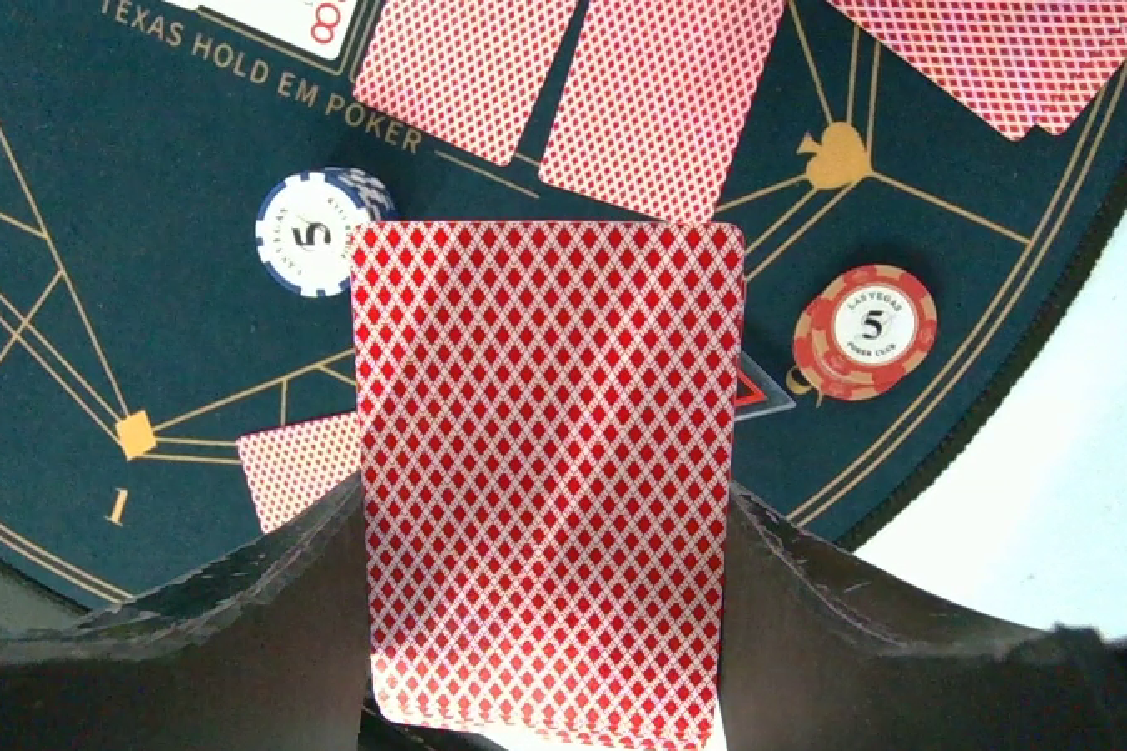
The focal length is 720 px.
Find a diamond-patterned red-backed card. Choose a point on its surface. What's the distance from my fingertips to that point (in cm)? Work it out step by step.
Where the fingertips would meet: pixel (540, 487), depth ≈ 14.9 cm
Diamond-patterned red-backed card: pixel (550, 328), depth ≈ 11.4 cm
Ahead = object depth − fingertip depth = 11.4 − 14.9 = -3.5 cm
Right of the fingertips ≈ 0.2 cm
Down from the fingertips ≈ -2.9 cm
Straight-line distance = √(ahead² + right² + down²) = √((-3.5)² + 0.2² + (-2.9)²) = 4.5 cm
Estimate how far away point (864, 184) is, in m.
0.243
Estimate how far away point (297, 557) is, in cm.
9.7
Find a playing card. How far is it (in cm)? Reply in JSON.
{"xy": [456, 65], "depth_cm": 25.3}
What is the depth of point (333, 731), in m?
0.108
